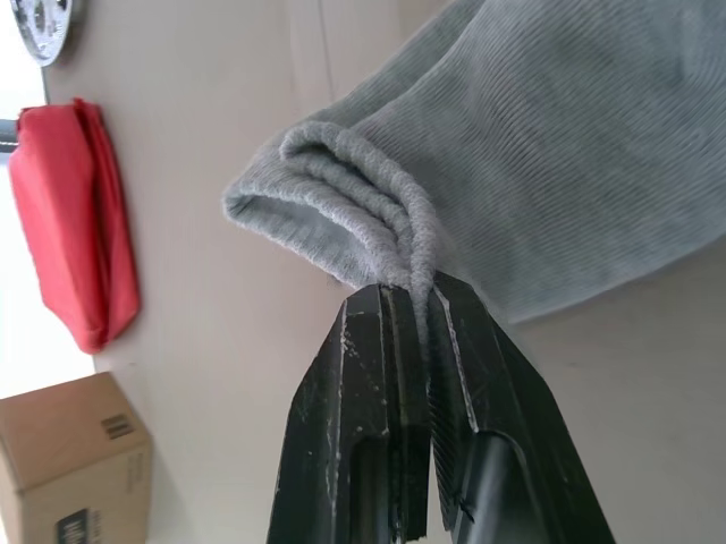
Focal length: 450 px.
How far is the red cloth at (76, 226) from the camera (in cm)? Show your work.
True span ≈ 20.9 cm
Edges: (46, 105), (106, 344)
Span in pixels = sqrt((106 - 46)^2 + (344 - 105)^2) = 246 px
Distance from the camera = focal length * true span / span in pixels = 450 * 20.9 / 246 = 38.2 cm
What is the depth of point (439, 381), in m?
0.070
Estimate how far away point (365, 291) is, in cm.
8.0
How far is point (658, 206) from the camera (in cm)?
9.9
